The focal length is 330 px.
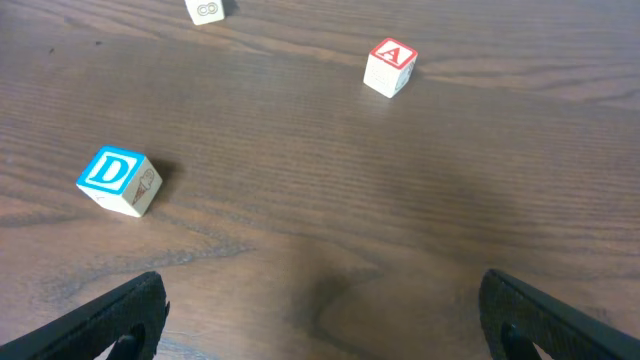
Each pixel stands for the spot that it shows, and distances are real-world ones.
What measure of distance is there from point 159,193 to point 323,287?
127 millimetres

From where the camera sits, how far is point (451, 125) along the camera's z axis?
0.864 ft

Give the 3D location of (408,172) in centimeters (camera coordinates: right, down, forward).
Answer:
(6.7, -0.4, 23.8)

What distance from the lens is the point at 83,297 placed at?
0.603 feet

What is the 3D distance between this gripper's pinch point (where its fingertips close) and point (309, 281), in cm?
10.4

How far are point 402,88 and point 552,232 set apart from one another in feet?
0.516

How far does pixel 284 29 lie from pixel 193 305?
0.259 meters

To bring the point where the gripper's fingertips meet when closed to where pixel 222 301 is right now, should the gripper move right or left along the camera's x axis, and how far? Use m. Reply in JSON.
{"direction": "left", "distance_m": 0.054}

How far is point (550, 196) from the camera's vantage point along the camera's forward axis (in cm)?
23.3

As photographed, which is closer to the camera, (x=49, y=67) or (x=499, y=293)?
(x=499, y=293)

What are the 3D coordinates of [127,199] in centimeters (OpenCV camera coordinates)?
(-11.2, 1.2, 19.1)

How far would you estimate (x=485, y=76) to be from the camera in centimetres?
29.6

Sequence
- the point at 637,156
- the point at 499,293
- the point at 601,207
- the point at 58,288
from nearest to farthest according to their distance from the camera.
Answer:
1. the point at 499,293
2. the point at 58,288
3. the point at 601,207
4. the point at 637,156

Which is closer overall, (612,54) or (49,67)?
(49,67)

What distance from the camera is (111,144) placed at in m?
0.238

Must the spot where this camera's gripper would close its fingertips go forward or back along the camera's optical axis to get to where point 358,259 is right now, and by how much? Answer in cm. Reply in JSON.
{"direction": "forward", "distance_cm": 10.8}

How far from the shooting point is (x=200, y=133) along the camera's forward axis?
24.7 cm

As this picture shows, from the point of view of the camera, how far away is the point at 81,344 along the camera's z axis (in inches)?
2.67

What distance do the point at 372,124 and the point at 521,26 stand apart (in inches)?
8.78

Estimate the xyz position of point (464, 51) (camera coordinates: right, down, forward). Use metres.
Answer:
(0.143, -0.124, 0.314)

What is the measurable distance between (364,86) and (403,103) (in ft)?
0.121

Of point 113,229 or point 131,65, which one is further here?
point 131,65

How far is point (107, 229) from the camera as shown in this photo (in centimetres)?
20.5

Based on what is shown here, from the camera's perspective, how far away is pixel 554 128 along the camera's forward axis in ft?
0.877

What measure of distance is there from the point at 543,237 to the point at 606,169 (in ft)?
0.297

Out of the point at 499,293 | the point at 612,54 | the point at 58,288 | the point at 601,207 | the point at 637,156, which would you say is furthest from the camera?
the point at 612,54

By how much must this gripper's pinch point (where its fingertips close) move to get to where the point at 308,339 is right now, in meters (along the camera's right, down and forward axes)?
(-0.005, 0.054, 0.084)
